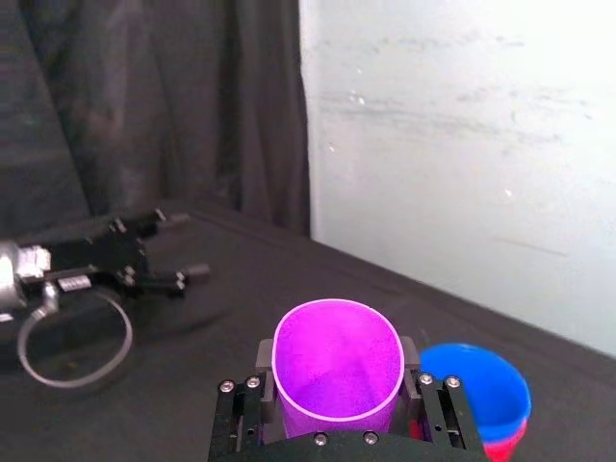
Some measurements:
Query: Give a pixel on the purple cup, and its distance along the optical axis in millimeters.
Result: <337, 371>, 193 millimetres
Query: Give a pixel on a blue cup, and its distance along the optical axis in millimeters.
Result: <476, 385>, 252 millimetres
